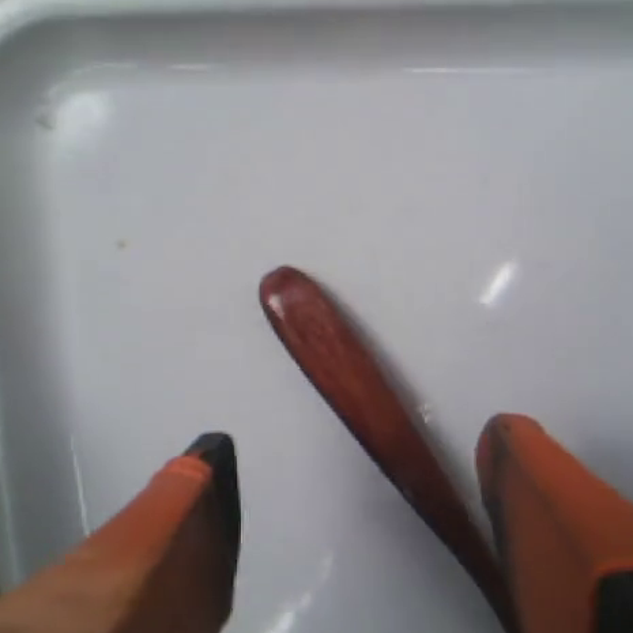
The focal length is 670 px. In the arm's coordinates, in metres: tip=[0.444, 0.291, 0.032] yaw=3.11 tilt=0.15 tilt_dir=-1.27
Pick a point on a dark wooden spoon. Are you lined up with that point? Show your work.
Dark wooden spoon: pixel (306, 319)
Going straight down, the gripper lands at: (369, 419)
Offset right in the image ≈ -0.015 m
Offset up in the image ≈ 0.022 m
Image right, in the arm's axes = (cos(yaw), sin(yaw)) = (cos(3.11), sin(3.11)) = (-1.000, 0.032)
Image up, in the arm's axes = (-sin(yaw), cos(yaw)) = (-0.032, -1.000)
Move = offset right × image right + offset up × image up = -0.015 × (-1.000, 0.032) + 0.022 × (-0.032, -1.000) = (0.014, -0.022) m
Target = tip + move = (0.444, 0.291) + (0.014, -0.022) = (0.458, 0.269) m
Distance to move = √(0.014² + (-0.022)²) = 0.026 m
Lined up (within 0.02 m)? 0.026 ≥ 0.02, so no
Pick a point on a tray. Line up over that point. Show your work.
Tray: pixel (542, 189)
Going straight down, the gripper lands at: (369, 419)
Offset right in the image ≈ 0.037 m
Offset up in the image ≈ 0.051 m
Image right, in the arm's axes = (cos(yaw), sin(yaw)) = (cos(3.11), sin(3.11)) = (-1.000, 0.032)
Image up, in the arm's axes = (-sin(yaw), cos(yaw)) = (-0.032, -1.000)
Move = offset right × image right + offset up × image up = 0.037 × (-1.000, 0.032) + 0.051 × (-0.032, -1.000) = (-0.039, -0.050) m
Target = tip + move = (0.444, 0.291) + (-0.039, -0.050) = (0.405, 0.241) m
Distance to move = √((-0.039)² + (-0.050)²) = 0.063 m
Lined up already (within 0.02 m)? 0.063 ≥ 0.02, so no
